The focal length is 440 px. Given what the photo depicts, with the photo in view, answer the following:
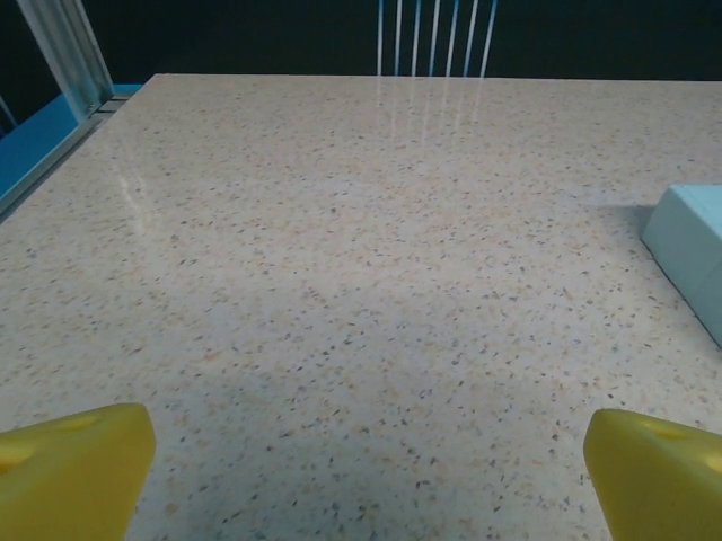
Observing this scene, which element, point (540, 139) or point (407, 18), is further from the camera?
point (407, 18)

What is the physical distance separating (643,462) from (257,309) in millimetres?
193

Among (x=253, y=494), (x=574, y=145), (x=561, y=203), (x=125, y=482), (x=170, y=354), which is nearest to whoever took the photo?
(x=125, y=482)

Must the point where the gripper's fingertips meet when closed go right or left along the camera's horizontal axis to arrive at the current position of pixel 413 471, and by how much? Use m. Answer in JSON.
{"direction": "right", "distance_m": 0.020}

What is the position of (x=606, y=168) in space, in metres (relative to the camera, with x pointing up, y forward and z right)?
(0.079, 0.337, 0.190)

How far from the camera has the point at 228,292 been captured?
0.245 meters

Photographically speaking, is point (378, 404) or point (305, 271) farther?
point (305, 271)

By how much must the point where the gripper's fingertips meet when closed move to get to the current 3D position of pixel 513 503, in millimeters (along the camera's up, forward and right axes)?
(-55, 73, 57)

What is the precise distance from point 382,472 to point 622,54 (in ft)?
1.594

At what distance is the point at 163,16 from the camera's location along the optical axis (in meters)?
0.449

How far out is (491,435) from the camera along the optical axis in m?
0.185

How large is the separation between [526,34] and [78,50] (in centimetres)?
46.3

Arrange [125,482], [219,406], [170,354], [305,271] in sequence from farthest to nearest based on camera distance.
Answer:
[305,271] > [170,354] > [219,406] > [125,482]

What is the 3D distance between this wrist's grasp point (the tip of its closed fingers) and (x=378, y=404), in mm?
106

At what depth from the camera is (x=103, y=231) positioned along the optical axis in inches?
11.24

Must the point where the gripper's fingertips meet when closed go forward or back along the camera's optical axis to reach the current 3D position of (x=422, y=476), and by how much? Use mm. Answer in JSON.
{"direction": "forward", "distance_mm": 80}

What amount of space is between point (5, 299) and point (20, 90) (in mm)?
283

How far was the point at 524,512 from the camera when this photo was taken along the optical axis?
16.3 cm

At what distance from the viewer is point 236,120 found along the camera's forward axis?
40.1 cm

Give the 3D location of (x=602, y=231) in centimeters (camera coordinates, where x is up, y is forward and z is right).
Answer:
(2.5, 28.2, 15.6)

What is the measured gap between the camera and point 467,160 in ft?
1.138

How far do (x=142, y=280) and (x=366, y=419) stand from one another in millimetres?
155

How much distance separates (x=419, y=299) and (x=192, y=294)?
0.126 metres

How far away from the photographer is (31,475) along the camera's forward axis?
0.063m

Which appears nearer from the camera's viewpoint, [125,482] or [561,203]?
[125,482]

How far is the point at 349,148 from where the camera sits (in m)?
0.362

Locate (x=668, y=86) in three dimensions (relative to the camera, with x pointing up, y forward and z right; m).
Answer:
(0.191, 0.452, 0.320)
